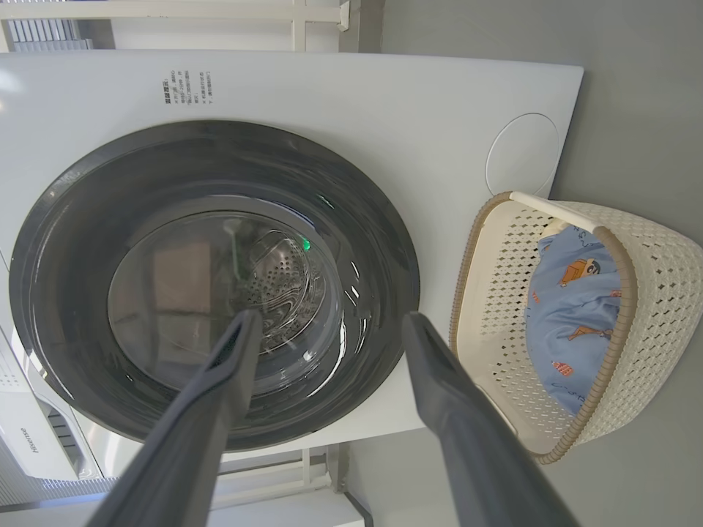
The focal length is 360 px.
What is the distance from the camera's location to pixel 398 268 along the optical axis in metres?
0.442

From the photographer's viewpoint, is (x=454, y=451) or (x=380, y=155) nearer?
(x=454, y=451)

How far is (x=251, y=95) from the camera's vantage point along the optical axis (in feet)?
1.134

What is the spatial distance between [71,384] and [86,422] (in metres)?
0.102

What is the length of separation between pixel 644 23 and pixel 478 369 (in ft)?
1.457

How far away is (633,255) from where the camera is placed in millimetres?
316

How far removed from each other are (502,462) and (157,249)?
424 mm

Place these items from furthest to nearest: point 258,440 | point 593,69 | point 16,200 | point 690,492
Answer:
point 258,440, point 593,69, point 690,492, point 16,200

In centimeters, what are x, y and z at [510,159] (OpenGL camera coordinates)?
(19.2, 12.7, -45.9)

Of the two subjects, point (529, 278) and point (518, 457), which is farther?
point (529, 278)

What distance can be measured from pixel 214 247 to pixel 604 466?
56.2cm

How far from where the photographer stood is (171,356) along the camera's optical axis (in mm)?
479

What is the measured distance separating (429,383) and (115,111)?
0.374 meters

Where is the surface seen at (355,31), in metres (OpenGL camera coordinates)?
(0.011, 0.659, -1.024)

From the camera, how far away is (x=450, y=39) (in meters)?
0.728

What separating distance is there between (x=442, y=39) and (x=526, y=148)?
43.6cm

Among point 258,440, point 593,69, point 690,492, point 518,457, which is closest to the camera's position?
point 518,457

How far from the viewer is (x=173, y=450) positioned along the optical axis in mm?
61

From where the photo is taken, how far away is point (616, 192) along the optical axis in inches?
17.15

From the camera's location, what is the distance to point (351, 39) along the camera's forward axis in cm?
105.1

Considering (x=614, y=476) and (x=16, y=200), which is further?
(x=614, y=476)

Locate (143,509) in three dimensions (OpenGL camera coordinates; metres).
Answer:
(-0.032, -0.038, -0.052)

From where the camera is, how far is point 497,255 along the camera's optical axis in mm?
502
